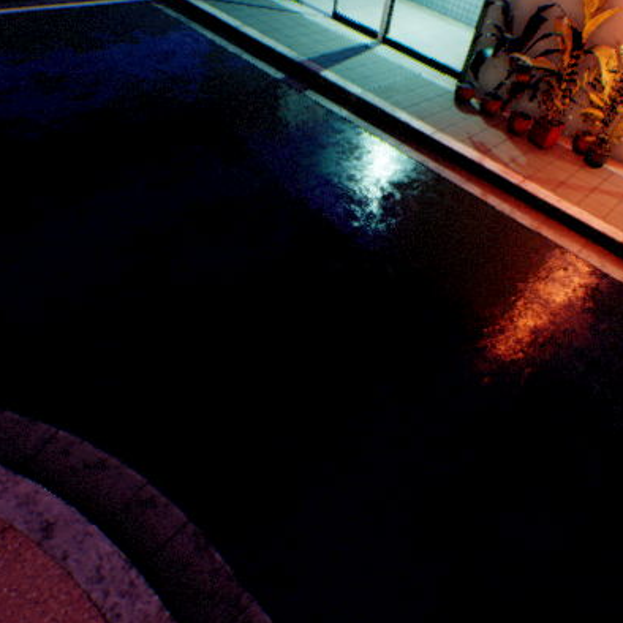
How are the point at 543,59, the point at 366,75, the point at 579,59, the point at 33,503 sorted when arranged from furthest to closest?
1. the point at 366,75
2. the point at 543,59
3. the point at 579,59
4. the point at 33,503

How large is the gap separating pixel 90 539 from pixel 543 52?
7509 mm

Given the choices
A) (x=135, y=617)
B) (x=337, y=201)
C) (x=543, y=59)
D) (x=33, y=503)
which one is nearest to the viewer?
(x=135, y=617)

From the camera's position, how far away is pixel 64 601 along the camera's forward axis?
2.72 m

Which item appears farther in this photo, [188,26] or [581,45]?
[188,26]

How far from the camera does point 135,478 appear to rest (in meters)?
3.36

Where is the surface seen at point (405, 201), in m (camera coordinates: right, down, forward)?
(1.14, -1.33, 5.84)

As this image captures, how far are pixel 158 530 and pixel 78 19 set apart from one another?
8324 mm

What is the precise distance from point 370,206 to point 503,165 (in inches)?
82.0

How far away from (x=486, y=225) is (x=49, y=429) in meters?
4.70

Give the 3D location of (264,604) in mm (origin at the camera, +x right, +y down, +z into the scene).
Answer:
(-239, 1606, 2982)

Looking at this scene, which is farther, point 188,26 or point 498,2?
point 188,26

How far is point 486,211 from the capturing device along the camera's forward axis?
19.5 feet

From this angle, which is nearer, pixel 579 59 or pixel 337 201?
pixel 337 201

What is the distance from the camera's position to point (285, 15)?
913 cm

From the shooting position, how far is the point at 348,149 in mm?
6489

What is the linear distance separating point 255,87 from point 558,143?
180 inches

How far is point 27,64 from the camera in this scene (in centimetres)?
688

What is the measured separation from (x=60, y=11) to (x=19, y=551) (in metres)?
8.61

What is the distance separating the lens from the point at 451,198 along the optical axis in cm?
602

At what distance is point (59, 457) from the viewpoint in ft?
11.1

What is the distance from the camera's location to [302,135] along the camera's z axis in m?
6.58

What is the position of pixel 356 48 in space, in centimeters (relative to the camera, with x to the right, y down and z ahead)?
(82, -466, 849)
